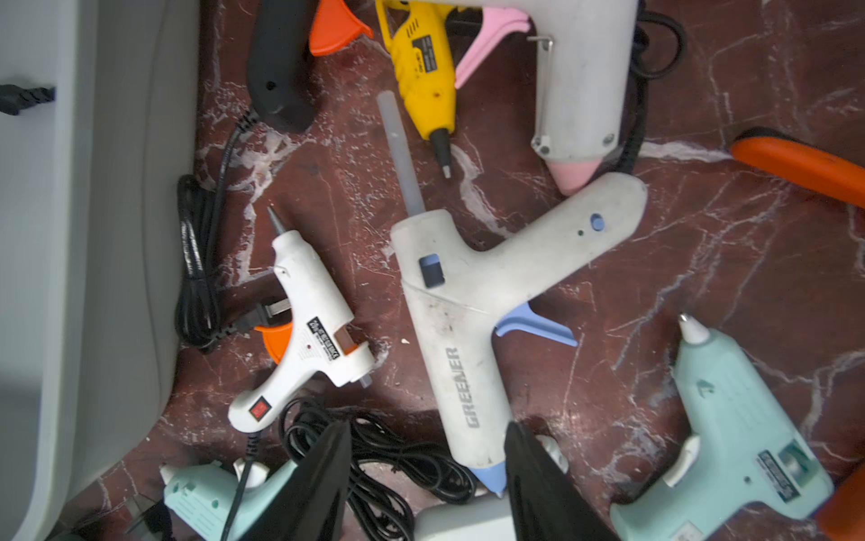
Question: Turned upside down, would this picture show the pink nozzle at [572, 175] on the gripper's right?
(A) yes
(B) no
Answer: (B)

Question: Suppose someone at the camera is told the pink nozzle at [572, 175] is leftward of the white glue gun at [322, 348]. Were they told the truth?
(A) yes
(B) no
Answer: (B)

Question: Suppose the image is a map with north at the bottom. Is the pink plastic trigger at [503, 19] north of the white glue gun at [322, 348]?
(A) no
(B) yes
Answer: (A)

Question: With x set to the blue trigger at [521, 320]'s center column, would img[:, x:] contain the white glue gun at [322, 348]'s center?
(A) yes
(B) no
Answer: (B)

